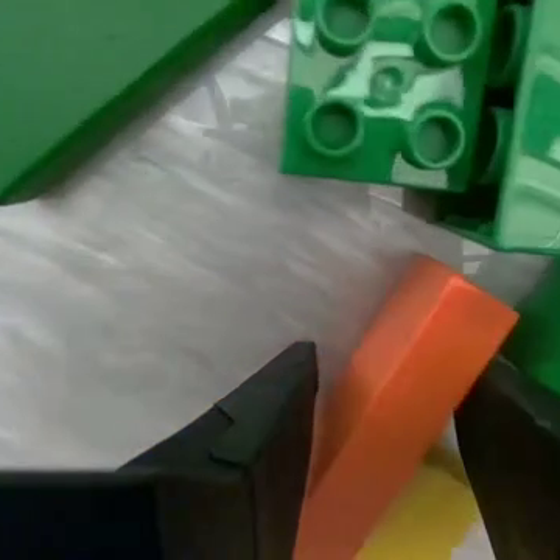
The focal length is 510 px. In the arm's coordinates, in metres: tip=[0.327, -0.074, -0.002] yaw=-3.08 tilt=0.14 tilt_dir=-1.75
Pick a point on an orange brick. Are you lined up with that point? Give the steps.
Orange brick: at (409, 381)
Where the gripper would land: (388, 366)
Gap right in the image: about 0.001 m
Gap up in the image: about 0.006 m (measured in the arm's xy plane; from this camera angle, the point appears below the landing spot)
Image right, in the arm's axes = (cos(yaw), sin(yaw)) = (cos(-3.08), sin(-3.08)) = (-0.998, -0.062)
Image up, in the arm's axes = (-sin(yaw), cos(yaw)) = (0.062, -0.998)
Move = gap right * image right + gap up * image up = 0.001 * (-0.998, -0.062) + 0.006 * (0.062, -0.998) = (-0.001, -0.006) m
Target = tip + move = (0.327, -0.074) + (-0.001, -0.006) = (0.326, -0.080) m
Length of the move = sqrt((-0.001)^2 + (-0.006)^2) = 0.006 m
Lined up (within 0.02 m)? 0.006 < 0.02, so yes
